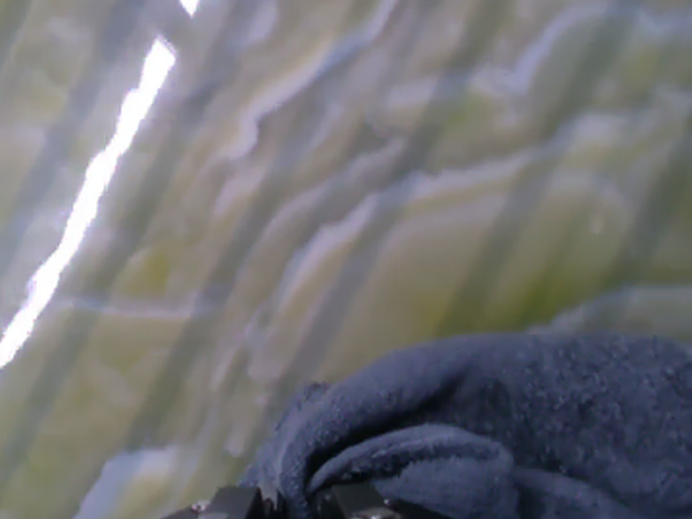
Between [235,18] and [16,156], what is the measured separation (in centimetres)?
9.8

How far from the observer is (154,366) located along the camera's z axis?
31.6cm

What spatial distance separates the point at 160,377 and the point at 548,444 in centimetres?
14.4

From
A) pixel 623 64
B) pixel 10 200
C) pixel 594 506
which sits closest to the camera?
pixel 594 506

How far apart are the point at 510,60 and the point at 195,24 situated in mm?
115

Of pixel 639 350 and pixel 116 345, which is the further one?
pixel 116 345

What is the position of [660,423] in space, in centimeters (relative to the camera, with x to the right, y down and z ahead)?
(8.7, 4.5, 24.5)

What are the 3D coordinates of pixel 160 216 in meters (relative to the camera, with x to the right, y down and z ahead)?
(-0.068, -0.016, 0.318)

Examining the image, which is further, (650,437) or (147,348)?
(147,348)

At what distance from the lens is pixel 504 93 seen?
30.6 centimetres

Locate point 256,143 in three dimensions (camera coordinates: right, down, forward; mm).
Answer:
(-33, -42, 315)

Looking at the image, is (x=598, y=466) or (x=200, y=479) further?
(x=200, y=479)

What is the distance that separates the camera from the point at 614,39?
0.993 feet

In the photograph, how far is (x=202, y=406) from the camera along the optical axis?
31.4 cm

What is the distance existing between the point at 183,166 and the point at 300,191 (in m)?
0.045

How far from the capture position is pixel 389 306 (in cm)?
30.8

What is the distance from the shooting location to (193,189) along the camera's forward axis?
31.7cm

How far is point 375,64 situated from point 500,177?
2.37 inches

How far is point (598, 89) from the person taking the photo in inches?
11.92

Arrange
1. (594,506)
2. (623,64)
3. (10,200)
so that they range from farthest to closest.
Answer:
(10,200) > (623,64) > (594,506)

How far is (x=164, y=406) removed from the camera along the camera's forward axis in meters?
0.315

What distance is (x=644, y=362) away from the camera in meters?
0.248

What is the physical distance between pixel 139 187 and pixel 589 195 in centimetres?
16.1
